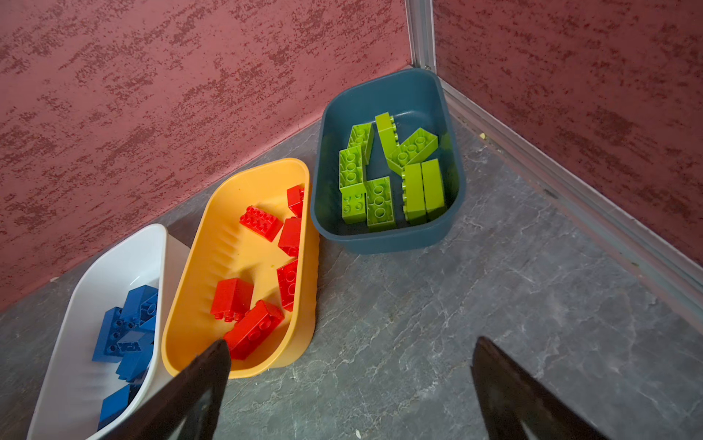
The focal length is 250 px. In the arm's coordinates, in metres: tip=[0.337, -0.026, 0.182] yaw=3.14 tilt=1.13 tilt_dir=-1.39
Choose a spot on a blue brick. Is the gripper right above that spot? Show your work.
Blue brick: at (113, 329)
Going straight down, the gripper lands at: (412, 383)
Error right in the image ≈ -0.400 m
Error up in the image ≈ 0.068 m
Image right, in the arm's axes = (cos(yaw), sin(yaw)) = (cos(3.14), sin(3.14)) = (-1.000, 0.002)
Image up, in the arm's axes = (-sin(yaw), cos(yaw)) = (-0.002, -1.000)
Move = error right × image right + error up × image up = -0.400 × (-1.000, 0.002) + 0.068 × (-0.002, -1.000) = (0.400, -0.069) m
Target = tip + move = (0.337, -0.026) + (0.400, -0.069) = (0.737, -0.095) m
Distance to move = √(0.400² + (-0.069)²) = 0.406 m
Lined up (within 0.02 m)? 0.406 ≥ 0.02, so no
